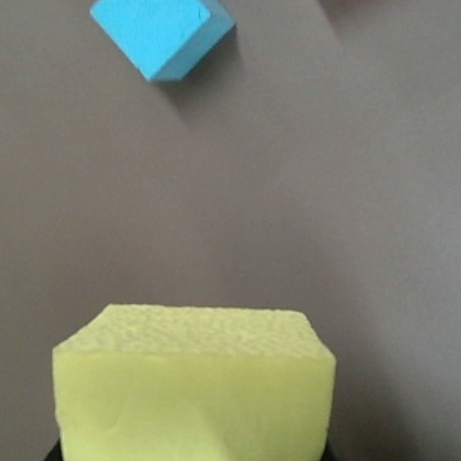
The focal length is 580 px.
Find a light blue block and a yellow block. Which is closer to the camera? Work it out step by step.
Light blue block: pixel (160, 14), depth: about 36.2 cm
Yellow block: pixel (193, 412), depth: about 12.4 cm
Compare the depths: 12.4 < 36.2
Closer: yellow block
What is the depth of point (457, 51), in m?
0.382
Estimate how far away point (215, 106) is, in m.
0.431
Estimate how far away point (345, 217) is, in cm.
43.0
